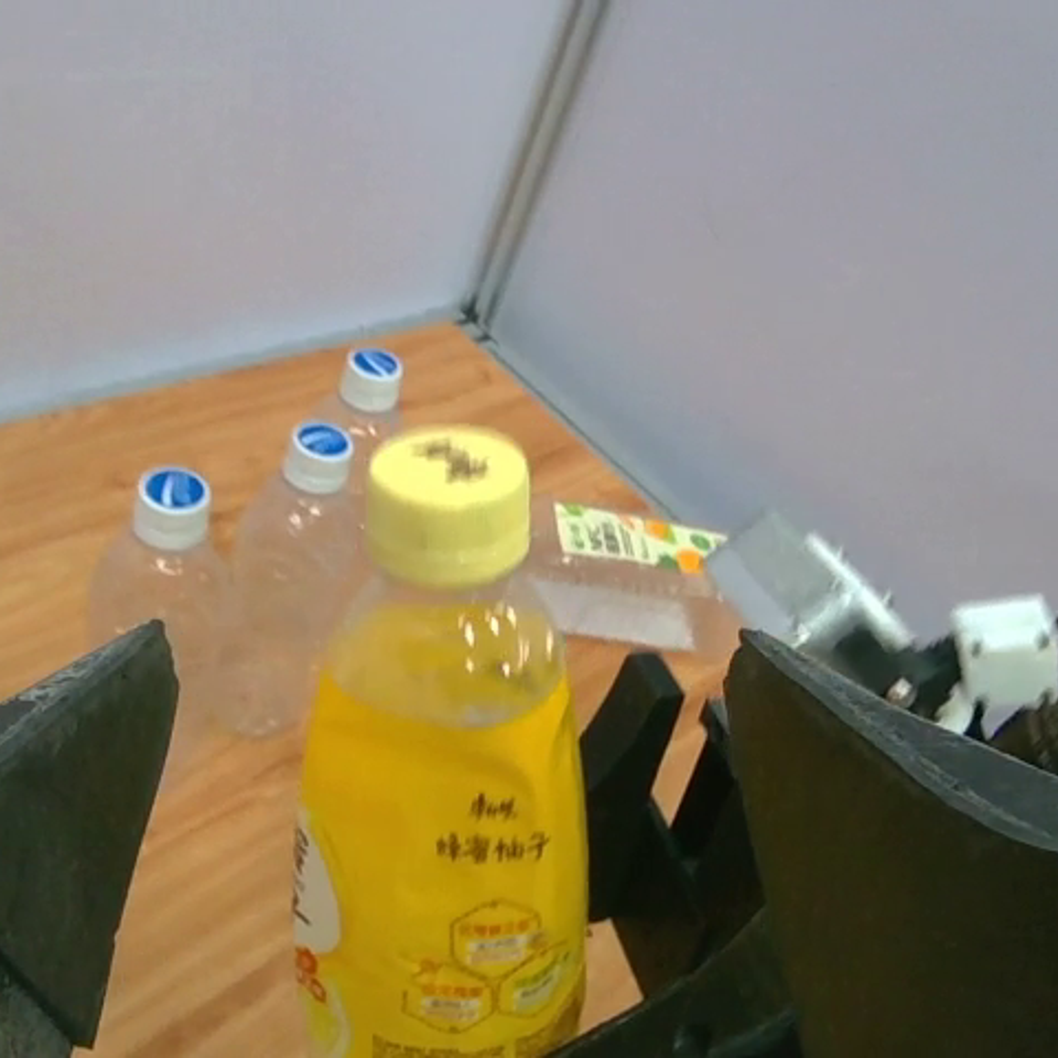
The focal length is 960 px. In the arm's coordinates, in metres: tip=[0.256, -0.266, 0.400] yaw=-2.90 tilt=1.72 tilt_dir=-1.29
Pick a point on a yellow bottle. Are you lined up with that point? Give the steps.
Yellow bottle: at (439, 838)
Spot straight below the gripper: (326, 946)
Error right in the picture ≈ 0.013 m
Error up in the picture ≈ 0.002 m
Picture right, in the arm's axes = (cos(yaw), sin(yaw)) = (cos(-2.90), sin(-2.90)) = (-0.971, -0.239)
Picture up, in the arm's axes = (-sin(yaw), cos(yaw)) = (0.239, -0.971)
Move = error right × picture right + error up × picture up = 0.013 × (-0.971, -0.239) + 0.002 × (0.239, -0.971) = (-0.012, -0.005) m
Target = tip + move = (0.256, -0.266) + (-0.012, -0.005) = (0.244, -0.271) m
Distance to move = √((-0.012)² + (-0.005)²) = 0.013 m
Lined up (within 0.02 m)? 0.013 < 0.02, so yes
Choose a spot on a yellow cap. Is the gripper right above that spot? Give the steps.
Yellow cap: at (446, 490)
Spot straight below the gripper: (326, 946)
Error right in the picture ≈ -0.004 m
Error up in the picture ≈ 0.032 m
Picture right, in the arm's axes = (cos(yaw), sin(yaw)) = (cos(-2.90), sin(-2.90)) = (-0.971, -0.239)
Picture up, in the arm's axes = (-sin(yaw), cos(yaw)) = (0.239, -0.971)
Move = error right × picture right + error up × picture up = -0.004 × (-0.971, -0.239) + 0.032 × (0.239, -0.971) = (0.012, -0.030) m
Target = tip + move = (0.256, -0.266) + (0.012, -0.030) = (0.268, -0.296) m
Distance to move = √(0.012² + (-0.030)²) = 0.032 m
Lined up (within 0.02 m)? 0.032 ≥ 0.02, so no
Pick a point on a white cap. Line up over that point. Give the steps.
White cap: at (173, 490)
Spot straight below the gripper: (326, 946)
Error right in the picture ≈ -0.077 m
Error up in the picture ≈ 0.209 m
Picture right, in the arm's axes = (cos(yaw), sin(yaw)) = (cos(-2.90), sin(-2.90)) = (-0.971, -0.239)
Picture up, in the arm's axes = (-sin(yaw), cos(yaw)) = (0.239, -0.971)
Move = error right × picture right + error up × picture up = -0.077 × (-0.971, -0.239) + 0.209 × (0.239, -0.971) = (0.125, -0.185) m
Target = tip + move = (0.256, -0.266) + (0.125, -0.185) = (0.381, -0.451) m
Distance to move = √(0.125² + (-0.185)²) = 0.223 m
Already lined up (within 0.02 m)? 0.223 ≥ 0.02, so no
